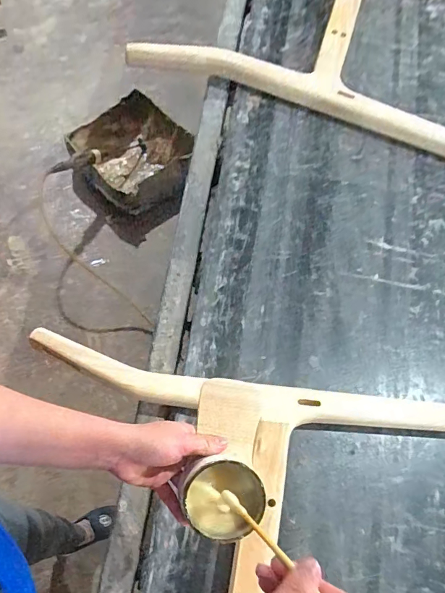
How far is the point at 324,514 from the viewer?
1.853ft

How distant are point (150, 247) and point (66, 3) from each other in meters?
1.330

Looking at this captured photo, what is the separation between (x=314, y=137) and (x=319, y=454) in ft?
2.066

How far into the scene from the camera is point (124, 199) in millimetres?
1685

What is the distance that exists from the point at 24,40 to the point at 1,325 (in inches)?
51.93

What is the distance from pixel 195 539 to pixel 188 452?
0.709ft

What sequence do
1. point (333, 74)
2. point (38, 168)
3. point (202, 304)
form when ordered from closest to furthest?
point (202, 304) < point (333, 74) < point (38, 168)

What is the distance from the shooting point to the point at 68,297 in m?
1.514

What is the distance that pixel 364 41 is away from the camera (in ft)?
3.733

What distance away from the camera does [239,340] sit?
70.3 cm

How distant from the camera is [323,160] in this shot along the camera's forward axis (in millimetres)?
952

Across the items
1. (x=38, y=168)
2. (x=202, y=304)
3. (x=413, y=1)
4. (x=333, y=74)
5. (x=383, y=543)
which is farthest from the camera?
(x=38, y=168)

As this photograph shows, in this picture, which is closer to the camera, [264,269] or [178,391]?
[178,391]

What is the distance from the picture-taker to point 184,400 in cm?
59.9

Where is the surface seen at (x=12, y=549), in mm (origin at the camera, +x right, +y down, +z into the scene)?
(-212, 252, 332)

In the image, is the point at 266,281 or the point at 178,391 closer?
the point at 178,391

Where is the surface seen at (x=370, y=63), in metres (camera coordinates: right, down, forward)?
(0.277, -0.423, 1.120)

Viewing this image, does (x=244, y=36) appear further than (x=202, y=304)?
Yes

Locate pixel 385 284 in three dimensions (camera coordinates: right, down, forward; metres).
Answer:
(0.265, 0.009, 0.804)

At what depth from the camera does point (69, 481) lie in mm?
1118

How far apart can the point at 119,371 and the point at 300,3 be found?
0.967m

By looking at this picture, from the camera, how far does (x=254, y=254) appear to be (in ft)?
2.632

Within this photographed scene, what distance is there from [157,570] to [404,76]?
1.092 meters
